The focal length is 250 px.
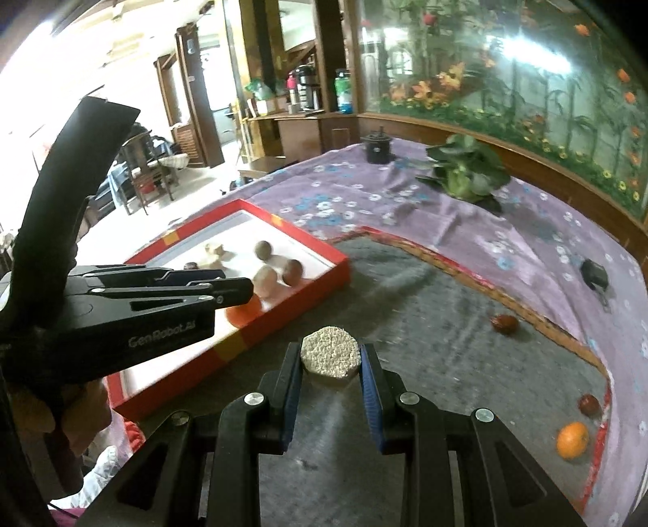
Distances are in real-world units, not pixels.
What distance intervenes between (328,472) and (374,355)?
0.104 metres

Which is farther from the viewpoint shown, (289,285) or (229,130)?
(229,130)

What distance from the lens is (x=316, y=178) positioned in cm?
47.1

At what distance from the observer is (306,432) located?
15.9 cm

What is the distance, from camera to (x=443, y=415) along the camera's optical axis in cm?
6.8

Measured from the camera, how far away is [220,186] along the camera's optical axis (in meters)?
2.509

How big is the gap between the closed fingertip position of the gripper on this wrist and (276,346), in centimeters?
9.3

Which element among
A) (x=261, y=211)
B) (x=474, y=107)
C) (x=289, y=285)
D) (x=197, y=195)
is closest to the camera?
(x=289, y=285)

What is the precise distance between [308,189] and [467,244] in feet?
0.967

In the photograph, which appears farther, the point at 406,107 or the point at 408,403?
the point at 406,107

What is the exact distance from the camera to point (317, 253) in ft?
0.919

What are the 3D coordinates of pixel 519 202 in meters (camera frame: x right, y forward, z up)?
(0.387, 0.371, 0.171)

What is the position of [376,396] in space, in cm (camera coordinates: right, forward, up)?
(1.7, 8.0, -3.7)

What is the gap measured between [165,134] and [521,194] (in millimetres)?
5047

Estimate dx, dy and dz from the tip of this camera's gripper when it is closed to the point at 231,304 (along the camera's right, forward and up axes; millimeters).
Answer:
(-61, 21, 26)

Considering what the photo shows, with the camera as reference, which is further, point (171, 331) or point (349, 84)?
point (349, 84)

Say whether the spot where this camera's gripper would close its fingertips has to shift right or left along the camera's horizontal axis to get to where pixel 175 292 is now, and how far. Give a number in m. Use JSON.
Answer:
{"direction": "left", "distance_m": 0.071}

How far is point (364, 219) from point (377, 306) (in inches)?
6.44

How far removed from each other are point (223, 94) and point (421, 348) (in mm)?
4815

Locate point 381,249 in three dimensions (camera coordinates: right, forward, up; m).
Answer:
(0.063, 0.281, 0.045)

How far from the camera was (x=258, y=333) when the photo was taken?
20.3 centimetres

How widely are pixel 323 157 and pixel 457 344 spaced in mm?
517

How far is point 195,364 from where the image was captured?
169 millimetres

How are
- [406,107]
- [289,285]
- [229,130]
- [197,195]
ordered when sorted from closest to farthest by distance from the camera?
[289,285]
[406,107]
[197,195]
[229,130]

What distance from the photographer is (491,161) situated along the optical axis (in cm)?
29.7

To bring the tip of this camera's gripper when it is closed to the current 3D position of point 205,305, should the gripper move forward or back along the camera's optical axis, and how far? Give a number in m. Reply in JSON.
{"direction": "back", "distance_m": 0.031}

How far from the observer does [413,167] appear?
0.485 meters
